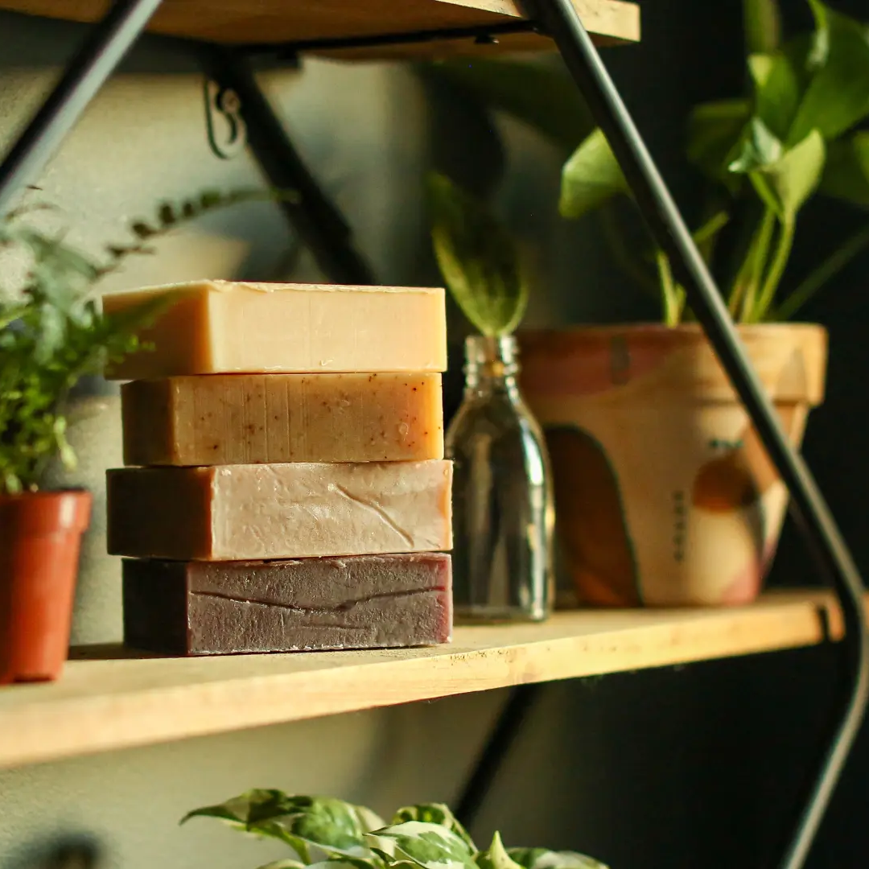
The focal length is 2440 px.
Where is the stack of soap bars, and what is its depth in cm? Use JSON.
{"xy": [284, 471], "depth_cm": 93.8}
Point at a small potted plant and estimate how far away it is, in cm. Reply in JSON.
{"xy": [2, 454], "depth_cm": 85.6}
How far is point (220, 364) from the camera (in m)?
0.92
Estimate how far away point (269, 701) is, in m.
0.87
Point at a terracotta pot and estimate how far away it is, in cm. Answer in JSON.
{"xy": [667, 458], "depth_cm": 115.6}
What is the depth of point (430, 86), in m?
1.23
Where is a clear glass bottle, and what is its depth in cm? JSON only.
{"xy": [500, 493], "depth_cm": 110.0}
